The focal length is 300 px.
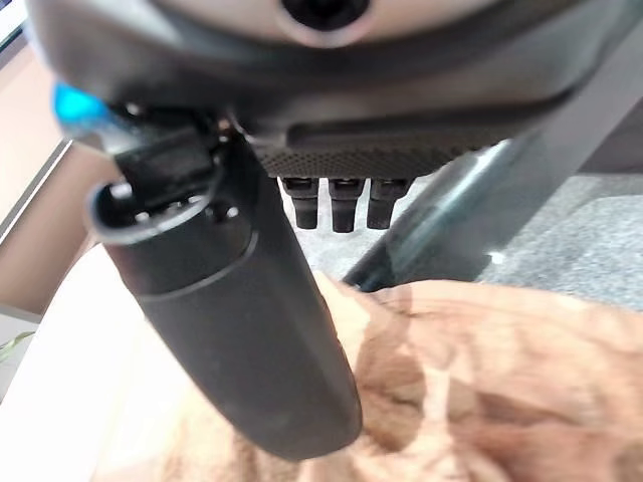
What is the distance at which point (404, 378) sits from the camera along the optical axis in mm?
148

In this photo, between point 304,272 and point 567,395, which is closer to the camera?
point 304,272

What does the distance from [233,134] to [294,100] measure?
1.9 cm

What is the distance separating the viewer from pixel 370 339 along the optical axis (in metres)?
0.164

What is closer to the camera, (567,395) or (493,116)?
(493,116)

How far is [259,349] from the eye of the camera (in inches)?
3.17

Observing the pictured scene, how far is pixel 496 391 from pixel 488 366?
1.1 centimetres

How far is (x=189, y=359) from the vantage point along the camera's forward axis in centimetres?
7.8

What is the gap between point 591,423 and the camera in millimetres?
114

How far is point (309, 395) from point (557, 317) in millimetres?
122

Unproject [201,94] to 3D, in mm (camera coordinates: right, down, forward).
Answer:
(-19, -25, 47)

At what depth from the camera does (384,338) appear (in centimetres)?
16.1

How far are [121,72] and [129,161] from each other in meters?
0.015

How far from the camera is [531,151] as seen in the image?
193 mm

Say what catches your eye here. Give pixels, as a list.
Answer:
- cloth (483,382)

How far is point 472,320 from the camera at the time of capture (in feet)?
0.504

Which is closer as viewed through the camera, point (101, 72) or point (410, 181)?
point (101, 72)

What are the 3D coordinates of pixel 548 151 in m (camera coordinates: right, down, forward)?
(0.149, -0.065, 0.196)
